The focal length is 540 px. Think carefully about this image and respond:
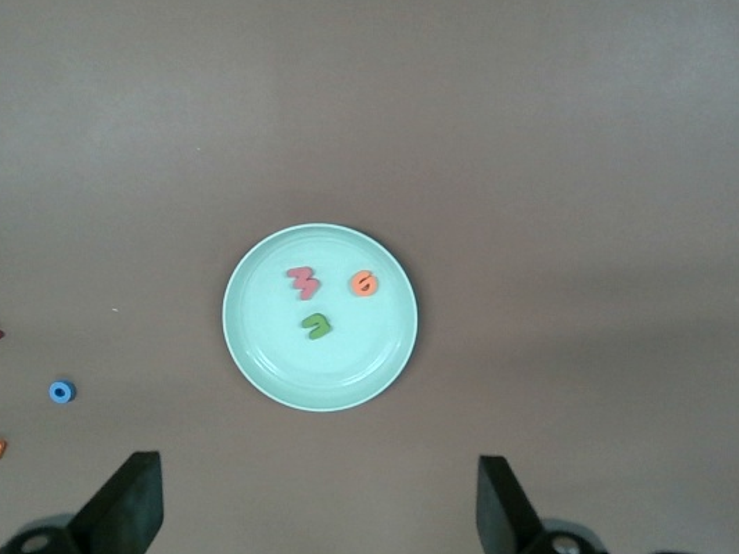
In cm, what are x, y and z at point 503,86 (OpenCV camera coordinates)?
(13.0, -18.5, 52.0)

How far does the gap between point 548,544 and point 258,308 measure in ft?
1.579

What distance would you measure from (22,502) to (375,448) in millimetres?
424

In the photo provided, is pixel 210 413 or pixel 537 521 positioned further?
pixel 210 413

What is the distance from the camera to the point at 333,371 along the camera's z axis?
577mm

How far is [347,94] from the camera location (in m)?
0.524

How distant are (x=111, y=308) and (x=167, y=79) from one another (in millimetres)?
248

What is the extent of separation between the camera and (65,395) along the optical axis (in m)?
0.588

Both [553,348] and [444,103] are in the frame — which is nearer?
[444,103]

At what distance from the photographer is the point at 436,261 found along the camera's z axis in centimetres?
55.5

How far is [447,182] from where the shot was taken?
0.539 metres

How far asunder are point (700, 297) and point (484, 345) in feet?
0.746

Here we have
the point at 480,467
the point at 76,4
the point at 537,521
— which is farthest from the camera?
the point at 76,4

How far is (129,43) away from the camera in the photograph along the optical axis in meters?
0.519

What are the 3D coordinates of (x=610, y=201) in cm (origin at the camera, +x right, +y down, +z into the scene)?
(24.2, -7.6, 54.0)

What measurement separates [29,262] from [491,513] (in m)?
0.590

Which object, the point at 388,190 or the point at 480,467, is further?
the point at 388,190

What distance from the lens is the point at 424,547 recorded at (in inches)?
24.54

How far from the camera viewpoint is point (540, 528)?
116 mm

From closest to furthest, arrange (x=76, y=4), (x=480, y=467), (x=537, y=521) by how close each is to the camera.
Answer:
1. (x=537, y=521)
2. (x=480, y=467)
3. (x=76, y=4)

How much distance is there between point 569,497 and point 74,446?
56.7 centimetres

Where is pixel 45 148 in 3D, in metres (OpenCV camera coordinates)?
(-0.334, -0.132, 0.541)

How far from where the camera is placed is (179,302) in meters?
0.570
